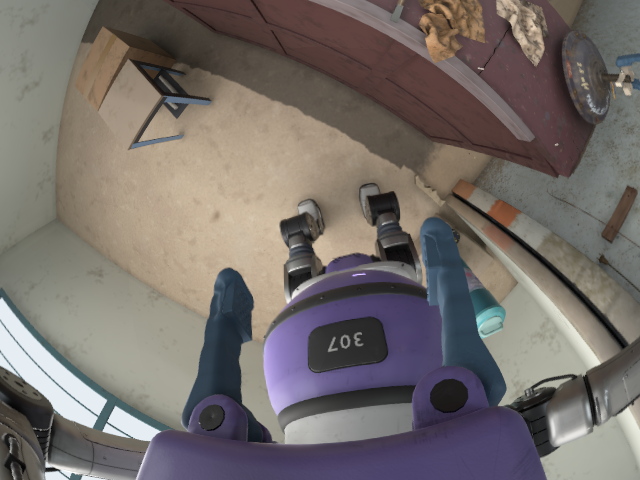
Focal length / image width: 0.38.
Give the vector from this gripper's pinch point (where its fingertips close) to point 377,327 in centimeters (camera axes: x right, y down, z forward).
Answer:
(7.9, 11.4, 20.3)

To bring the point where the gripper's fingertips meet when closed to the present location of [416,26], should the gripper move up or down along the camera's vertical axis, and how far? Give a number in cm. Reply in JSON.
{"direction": "up", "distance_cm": 34.8}

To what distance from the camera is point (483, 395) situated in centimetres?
3.9

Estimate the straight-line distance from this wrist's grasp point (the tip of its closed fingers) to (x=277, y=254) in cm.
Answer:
133.2

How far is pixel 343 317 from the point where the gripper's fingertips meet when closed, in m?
0.260

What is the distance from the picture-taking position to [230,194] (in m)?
1.282

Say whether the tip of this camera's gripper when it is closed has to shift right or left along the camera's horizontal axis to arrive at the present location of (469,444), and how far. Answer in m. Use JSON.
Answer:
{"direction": "right", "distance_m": 0.019}

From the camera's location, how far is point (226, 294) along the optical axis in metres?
0.117

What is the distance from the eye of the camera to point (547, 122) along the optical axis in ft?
0.977

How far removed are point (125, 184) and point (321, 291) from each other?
1.602m

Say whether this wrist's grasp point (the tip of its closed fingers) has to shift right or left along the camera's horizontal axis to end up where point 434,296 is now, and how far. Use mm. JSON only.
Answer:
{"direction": "right", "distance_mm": 43}

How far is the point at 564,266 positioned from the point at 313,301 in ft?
2.406

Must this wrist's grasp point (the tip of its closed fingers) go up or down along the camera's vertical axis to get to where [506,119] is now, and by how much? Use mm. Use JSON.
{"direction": "up", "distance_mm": 234}

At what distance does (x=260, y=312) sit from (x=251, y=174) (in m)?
0.962

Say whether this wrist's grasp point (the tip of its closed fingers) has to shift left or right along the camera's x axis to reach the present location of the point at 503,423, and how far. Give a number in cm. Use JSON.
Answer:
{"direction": "right", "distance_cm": 2.5}

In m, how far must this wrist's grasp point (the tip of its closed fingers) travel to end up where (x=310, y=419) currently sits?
0.260

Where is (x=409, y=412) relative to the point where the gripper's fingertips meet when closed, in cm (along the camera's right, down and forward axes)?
(10.7, 20.3, 10.6)

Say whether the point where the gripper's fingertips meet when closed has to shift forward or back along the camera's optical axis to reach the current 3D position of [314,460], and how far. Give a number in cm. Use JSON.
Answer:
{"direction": "back", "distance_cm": 10.4}

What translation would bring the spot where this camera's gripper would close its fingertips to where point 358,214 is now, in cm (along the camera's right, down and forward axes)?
(20.3, -15.2, 117.8)

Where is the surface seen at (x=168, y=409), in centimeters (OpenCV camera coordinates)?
(-88.7, 99.2, 100.1)
